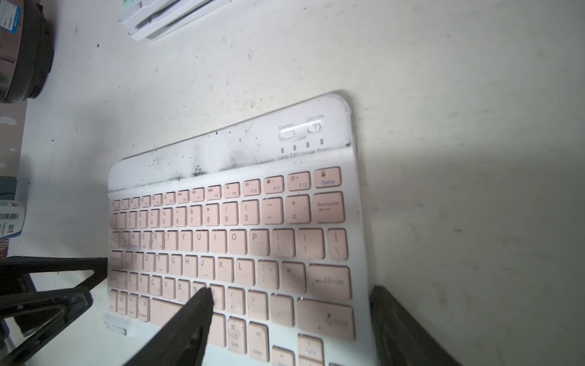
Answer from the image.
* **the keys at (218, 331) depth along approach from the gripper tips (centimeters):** 1.4
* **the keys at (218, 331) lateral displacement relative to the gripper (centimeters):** 4.7 to the left
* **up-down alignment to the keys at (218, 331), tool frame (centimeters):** 5.0 down
